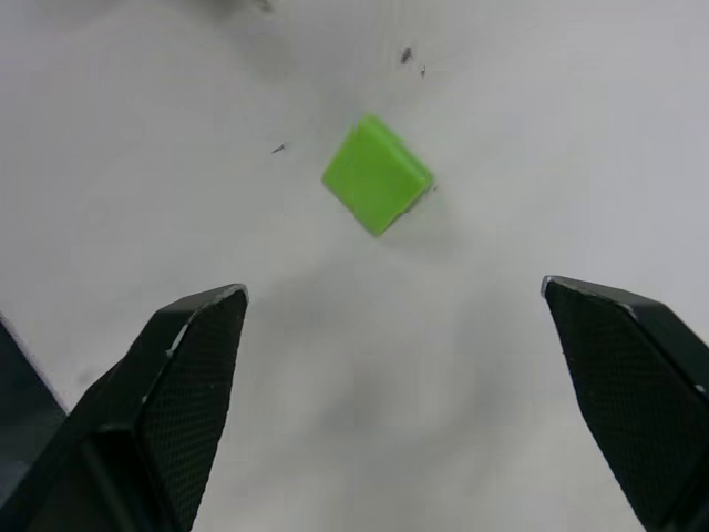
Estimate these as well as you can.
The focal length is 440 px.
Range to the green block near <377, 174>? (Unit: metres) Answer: 0.143 m.
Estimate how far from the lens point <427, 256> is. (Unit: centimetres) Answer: 15.3 cm.
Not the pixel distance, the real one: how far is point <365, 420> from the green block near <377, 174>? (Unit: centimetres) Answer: 8.0 cm.
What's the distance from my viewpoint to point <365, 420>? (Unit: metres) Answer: 0.139 m.
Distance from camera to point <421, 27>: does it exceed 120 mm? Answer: Yes.
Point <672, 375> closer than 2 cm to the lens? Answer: No.
